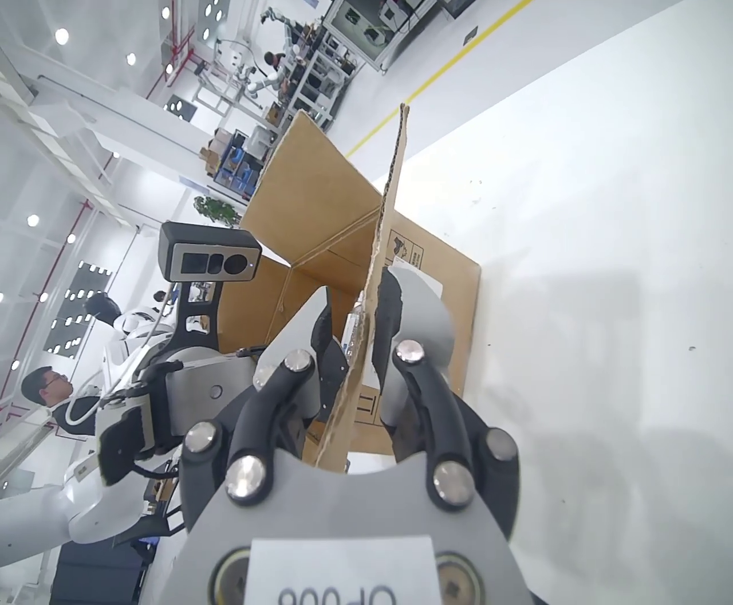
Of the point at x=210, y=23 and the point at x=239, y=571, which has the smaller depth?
point at x=239, y=571
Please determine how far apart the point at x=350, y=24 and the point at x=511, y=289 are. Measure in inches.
154.4
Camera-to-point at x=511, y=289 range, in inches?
12.1
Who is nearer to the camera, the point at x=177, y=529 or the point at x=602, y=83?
point at x=602, y=83
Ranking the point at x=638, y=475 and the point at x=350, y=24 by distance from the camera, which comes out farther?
point at x=350, y=24
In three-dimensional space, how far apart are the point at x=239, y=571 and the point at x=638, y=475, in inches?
10.4
